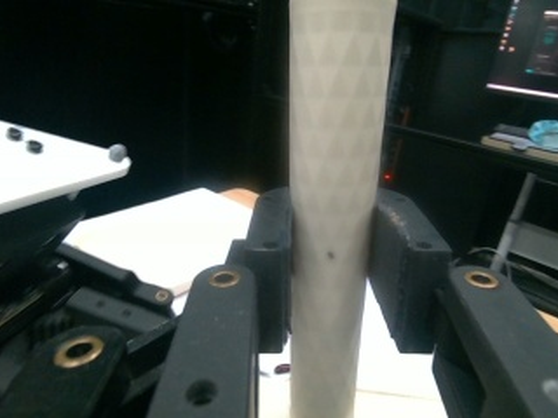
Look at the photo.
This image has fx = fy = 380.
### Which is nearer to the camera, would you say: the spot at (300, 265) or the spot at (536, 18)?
spot at (300, 265)

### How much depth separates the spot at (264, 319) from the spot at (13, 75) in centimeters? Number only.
92.1

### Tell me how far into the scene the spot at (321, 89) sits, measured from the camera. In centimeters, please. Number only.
8.2

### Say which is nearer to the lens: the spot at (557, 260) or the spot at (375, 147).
spot at (375, 147)

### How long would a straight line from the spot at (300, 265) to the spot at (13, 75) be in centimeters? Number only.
118.9

